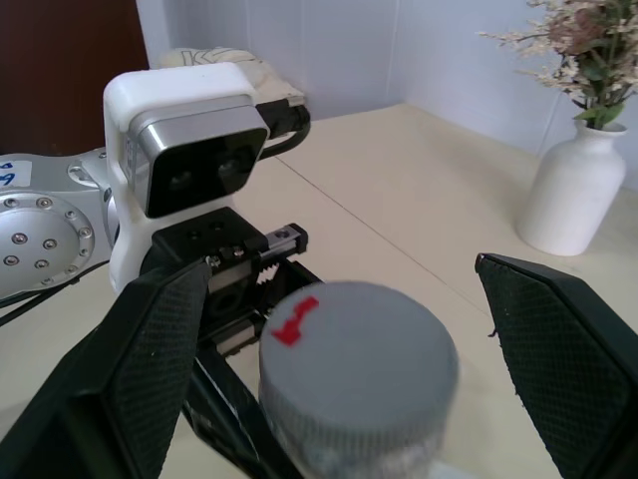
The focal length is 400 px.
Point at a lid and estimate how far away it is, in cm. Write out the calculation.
Location: (359, 359)
Edges: (260, 368), (458, 368)
Span in the image = 458 - 260 = 198 px
Physical span ≈ 4.6 cm
Depth = focal length × physical span / span in the image = 400 × 4.6 / 198 = 9.3 cm
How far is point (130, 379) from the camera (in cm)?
6.1
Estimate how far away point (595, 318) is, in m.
0.066
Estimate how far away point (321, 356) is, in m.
0.091
